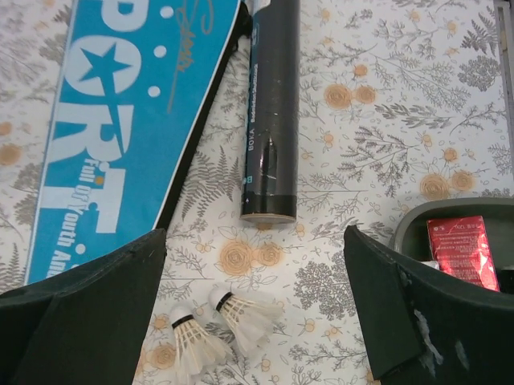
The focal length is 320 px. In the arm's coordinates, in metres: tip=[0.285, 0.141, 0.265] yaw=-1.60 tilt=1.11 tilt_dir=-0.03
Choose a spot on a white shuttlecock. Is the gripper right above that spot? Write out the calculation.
White shuttlecock: pixel (201, 350)
Going straight down, the gripper lands at: (254, 259)
Gap right in the image ≈ -0.055 m
Gap up in the image ≈ -0.097 m
Image right, in the arm's axes = (cos(yaw), sin(yaw)) = (cos(-1.60), sin(-1.60)) = (-0.029, -1.000)
Image up, in the arm's axes = (-sin(yaw), cos(yaw)) = (1.000, -0.029)
Move = gap right × image right + gap up × image up = -0.055 × (-0.029, -1.000) + (-0.097) × (1.000, -0.029) = (-0.095, 0.058) m
Target = tip + move = (0.285, 0.141) + (-0.095, 0.058) = (0.190, 0.199) m
Length of the move = √((-0.095)² + 0.058²) = 0.111 m
Lined up (within 0.02 m)? 0.111 ≥ 0.02, so no
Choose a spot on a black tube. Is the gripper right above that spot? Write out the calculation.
Black tube: pixel (268, 196)
Going straight down, the gripper lands at: (254, 259)
Gap right in the image ≈ 0.014 m
Gap up in the image ≈ 0.064 m
Image right, in the arm's axes = (cos(yaw), sin(yaw)) = (cos(-1.60), sin(-1.60)) = (-0.029, -1.000)
Image up, in the arm's axes = (-sin(yaw), cos(yaw)) = (1.000, -0.029)
Move = gap right × image right + gap up × image up = 0.014 × (-0.029, -1.000) + 0.064 × (1.000, -0.029) = (0.064, -0.016) m
Target = tip + move = (0.285, 0.141) + (0.064, -0.016) = (0.349, 0.125) m
Length of the move = √(0.064² + (-0.016)²) = 0.066 m
Lined up (within 0.02 m)? 0.066 ≥ 0.02, so no
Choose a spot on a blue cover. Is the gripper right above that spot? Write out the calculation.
Blue cover: pixel (141, 58)
Going straight down, the gripper lands at: (254, 259)
Gap right in the image ≈ -0.159 m
Gap up in the image ≈ 0.269 m
Image right, in the arm's axes = (cos(yaw), sin(yaw)) = (cos(-1.60), sin(-1.60)) = (-0.029, -1.000)
Image up, in the arm's axes = (-sin(yaw), cos(yaw)) = (1.000, -0.029)
Move = gap right × image right + gap up × image up = -0.159 × (-0.029, -1.000) + 0.269 × (1.000, -0.029) = (0.274, 0.151) m
Target = tip + move = (0.285, 0.141) + (0.274, 0.151) = (0.559, 0.292) m
Length of the move = √(0.274² + 0.151²) = 0.313 m
Lined up (within 0.02 m)? 0.313 ≥ 0.02, so no
